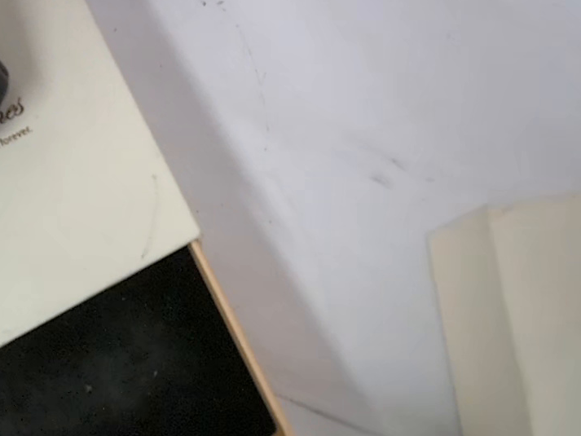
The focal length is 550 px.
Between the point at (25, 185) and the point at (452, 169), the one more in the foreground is the point at (25, 185).
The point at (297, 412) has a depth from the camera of 15.4 cm.
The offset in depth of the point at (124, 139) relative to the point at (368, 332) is -3.5 cm.
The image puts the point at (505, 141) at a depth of 18.5 cm.
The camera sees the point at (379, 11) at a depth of 19.1 cm.
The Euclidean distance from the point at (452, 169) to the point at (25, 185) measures 12.6 cm.
